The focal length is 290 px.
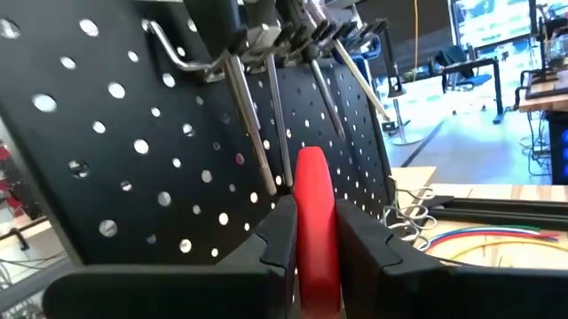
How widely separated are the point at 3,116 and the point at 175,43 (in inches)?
3.04

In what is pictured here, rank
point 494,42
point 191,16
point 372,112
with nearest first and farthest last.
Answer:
point 191,16 → point 372,112 → point 494,42

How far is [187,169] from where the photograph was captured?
0.15m

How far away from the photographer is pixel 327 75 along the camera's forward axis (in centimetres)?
25.9

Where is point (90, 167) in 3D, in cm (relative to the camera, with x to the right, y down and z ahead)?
(-7.9, 0.2, 11.5)

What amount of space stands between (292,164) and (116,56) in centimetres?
12.5

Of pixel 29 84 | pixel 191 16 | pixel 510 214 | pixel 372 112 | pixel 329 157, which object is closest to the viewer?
pixel 29 84

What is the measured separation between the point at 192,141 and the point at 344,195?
152 mm

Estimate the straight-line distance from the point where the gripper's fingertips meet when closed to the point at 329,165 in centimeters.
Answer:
13.9

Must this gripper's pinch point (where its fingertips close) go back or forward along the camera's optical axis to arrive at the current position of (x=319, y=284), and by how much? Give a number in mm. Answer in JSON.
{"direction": "back", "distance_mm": 29}

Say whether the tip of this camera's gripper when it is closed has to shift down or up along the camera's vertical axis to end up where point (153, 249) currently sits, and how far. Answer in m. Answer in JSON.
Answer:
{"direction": "down", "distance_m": 0.021}

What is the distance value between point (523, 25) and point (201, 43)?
4.41 meters

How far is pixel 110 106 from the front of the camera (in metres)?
0.12

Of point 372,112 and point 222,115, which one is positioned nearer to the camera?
point 222,115

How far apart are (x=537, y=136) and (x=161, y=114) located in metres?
2.88

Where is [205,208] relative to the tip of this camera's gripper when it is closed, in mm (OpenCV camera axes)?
(-54, 6, 44)

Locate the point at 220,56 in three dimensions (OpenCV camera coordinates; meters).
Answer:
(-0.034, -0.054, 0.145)

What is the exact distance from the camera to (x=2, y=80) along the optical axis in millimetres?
97

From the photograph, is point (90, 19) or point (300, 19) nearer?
point (90, 19)

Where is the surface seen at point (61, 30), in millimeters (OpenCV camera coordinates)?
(-87, -51, 110)

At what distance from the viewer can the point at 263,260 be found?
0.202ft

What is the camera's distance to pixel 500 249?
49.5 cm

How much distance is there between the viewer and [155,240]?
0.434 feet

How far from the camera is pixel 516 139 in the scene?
2.75m

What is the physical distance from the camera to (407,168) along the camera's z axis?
1003 millimetres

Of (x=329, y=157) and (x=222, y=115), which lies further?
(x=329, y=157)

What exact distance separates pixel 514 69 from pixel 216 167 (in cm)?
435.1
